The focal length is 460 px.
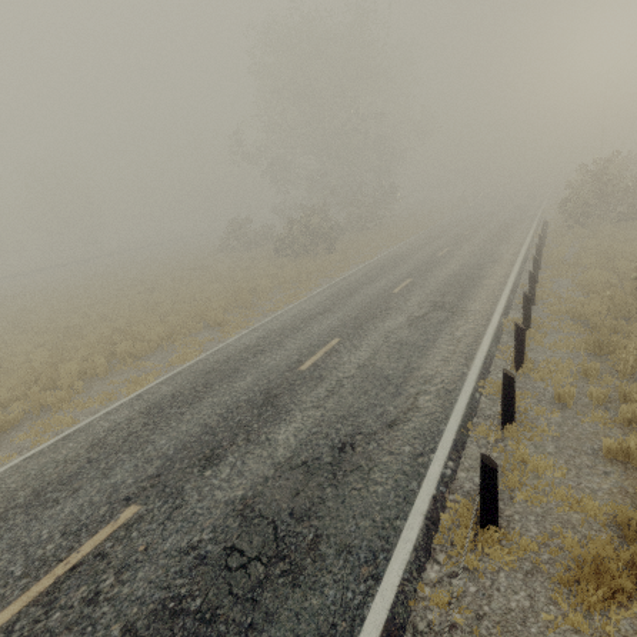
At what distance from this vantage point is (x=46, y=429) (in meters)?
9.32

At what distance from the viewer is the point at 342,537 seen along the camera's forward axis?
17.6 ft

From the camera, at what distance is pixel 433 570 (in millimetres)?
4993

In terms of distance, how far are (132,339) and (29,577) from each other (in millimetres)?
10514

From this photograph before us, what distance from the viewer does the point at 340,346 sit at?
11881 millimetres

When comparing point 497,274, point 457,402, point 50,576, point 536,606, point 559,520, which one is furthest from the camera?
point 497,274

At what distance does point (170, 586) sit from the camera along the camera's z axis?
4737mm

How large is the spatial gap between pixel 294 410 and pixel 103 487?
140 inches

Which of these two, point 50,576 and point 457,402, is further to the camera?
point 457,402

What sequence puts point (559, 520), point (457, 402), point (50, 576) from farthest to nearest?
point (457, 402) → point (559, 520) → point (50, 576)

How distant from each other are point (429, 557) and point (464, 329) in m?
7.99

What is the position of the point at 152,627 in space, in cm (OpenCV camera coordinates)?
(-168, 312, 426)

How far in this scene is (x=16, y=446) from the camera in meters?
8.94

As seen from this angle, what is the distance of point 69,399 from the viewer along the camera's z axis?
10.9 meters

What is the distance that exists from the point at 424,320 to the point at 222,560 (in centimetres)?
960

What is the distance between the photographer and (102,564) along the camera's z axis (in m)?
5.10

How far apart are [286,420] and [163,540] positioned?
3.24m

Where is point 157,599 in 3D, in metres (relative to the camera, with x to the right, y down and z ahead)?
(-1.73, 3.03, 4.58)

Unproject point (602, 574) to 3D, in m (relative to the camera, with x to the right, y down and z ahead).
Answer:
(2.79, 2.56, 4.61)

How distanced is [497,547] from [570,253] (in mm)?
18987

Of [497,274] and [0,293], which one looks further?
[0,293]

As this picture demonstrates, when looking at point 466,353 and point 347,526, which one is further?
point 466,353

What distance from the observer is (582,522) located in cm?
548
